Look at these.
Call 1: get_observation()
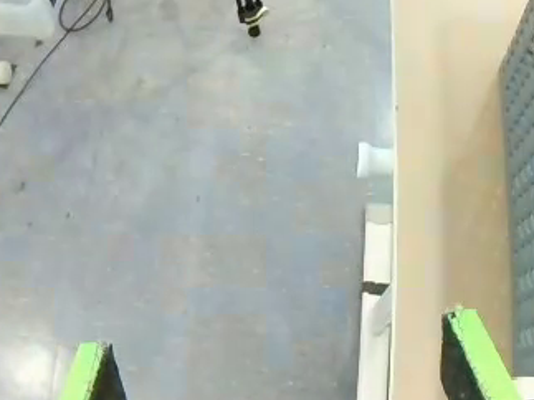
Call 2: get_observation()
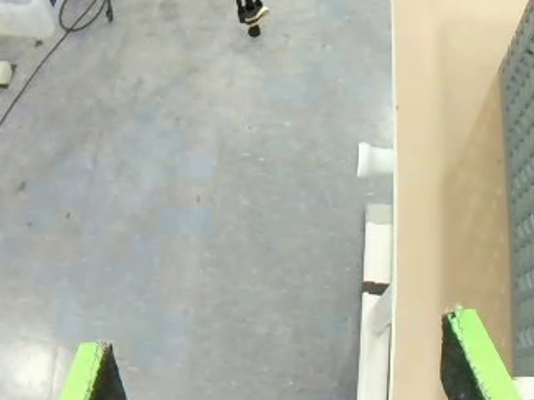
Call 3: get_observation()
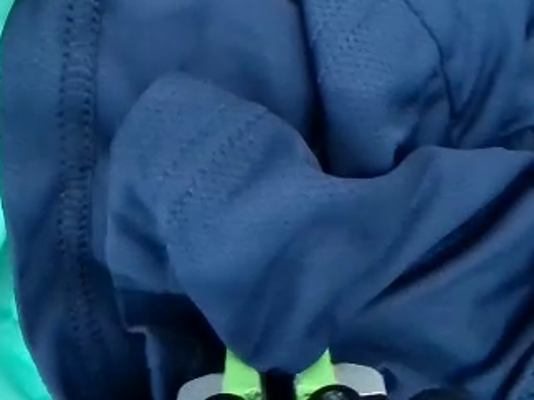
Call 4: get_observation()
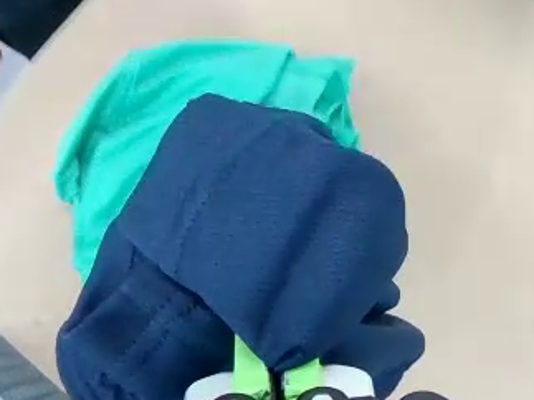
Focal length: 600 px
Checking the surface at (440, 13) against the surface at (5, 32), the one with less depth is the surface at (440, 13).
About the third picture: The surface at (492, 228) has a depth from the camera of 0.15 m.
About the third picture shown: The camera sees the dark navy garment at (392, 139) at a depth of 0.13 m.
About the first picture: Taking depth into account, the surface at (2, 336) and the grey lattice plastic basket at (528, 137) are 1.22 m apart.
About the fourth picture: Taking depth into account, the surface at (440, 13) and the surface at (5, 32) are 0.57 m apart.
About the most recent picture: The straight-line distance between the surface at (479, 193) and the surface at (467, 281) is 0.08 m.
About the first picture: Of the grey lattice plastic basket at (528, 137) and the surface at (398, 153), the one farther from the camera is the surface at (398, 153).
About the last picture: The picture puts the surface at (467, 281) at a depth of 0.51 m.
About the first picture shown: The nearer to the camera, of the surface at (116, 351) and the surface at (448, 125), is the surface at (448, 125).
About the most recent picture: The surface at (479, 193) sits 0.52 m from the camera.
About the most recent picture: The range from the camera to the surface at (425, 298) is 0.51 m.
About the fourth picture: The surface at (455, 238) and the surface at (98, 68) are 0.37 m apart.
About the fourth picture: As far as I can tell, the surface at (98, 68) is 0.54 m from the camera.
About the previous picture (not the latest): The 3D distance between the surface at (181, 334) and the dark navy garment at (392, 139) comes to 0.06 m.
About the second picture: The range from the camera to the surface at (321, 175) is 1.33 m.
